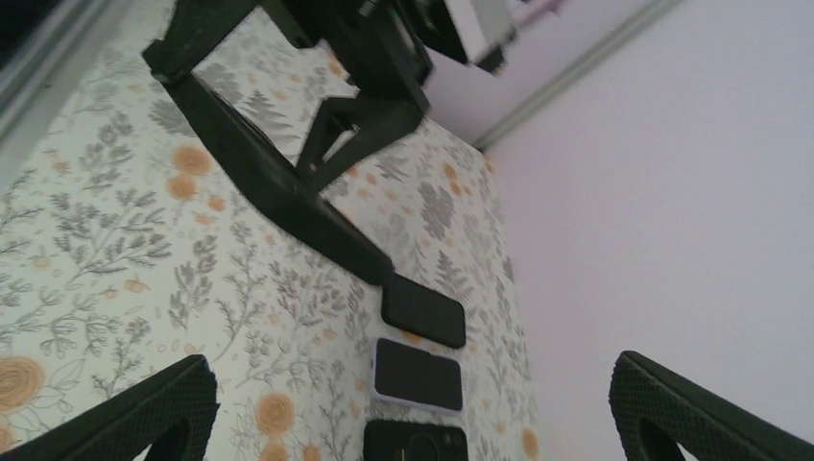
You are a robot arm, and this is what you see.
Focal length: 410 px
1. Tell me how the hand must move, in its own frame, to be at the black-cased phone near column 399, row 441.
Go 0.019m to the left, 0.340m down and 0.248m forward.
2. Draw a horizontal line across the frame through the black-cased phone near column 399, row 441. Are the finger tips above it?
Yes.
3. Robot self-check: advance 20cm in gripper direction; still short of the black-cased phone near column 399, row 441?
Yes
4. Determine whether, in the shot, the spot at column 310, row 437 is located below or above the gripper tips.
The spot at column 310, row 437 appears below the gripper tips in the shot.
